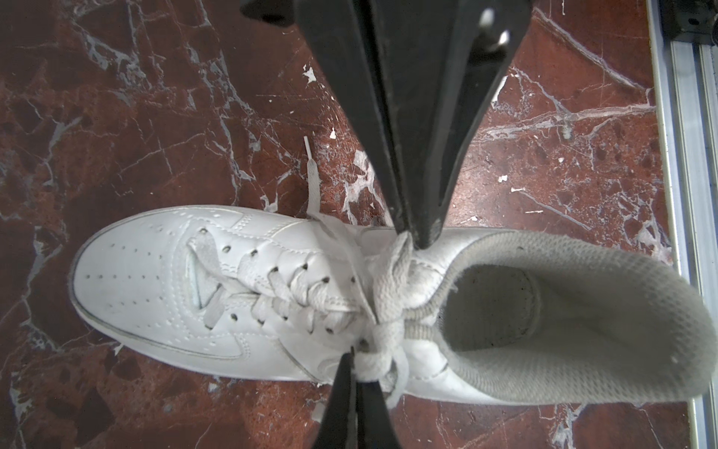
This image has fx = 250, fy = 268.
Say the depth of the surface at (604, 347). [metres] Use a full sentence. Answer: Along the camera's viewing axis, the surface at (604, 347) is 0.105 m out.
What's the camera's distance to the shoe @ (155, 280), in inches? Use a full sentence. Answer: The shoe @ (155, 280) is at a depth of 4.7 in.
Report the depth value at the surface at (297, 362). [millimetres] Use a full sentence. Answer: Along the camera's viewing axis, the surface at (297, 362) is 126 mm out.
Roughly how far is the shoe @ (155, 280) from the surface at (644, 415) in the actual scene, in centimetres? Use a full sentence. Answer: Measured in 3D, the distance from the shoe @ (155, 280) to the surface at (644, 415) is 34.8 cm.
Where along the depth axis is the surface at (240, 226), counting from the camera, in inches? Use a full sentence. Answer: Along the camera's viewing axis, the surface at (240, 226) is 4.9 in out.
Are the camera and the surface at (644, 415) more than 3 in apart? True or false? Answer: True.
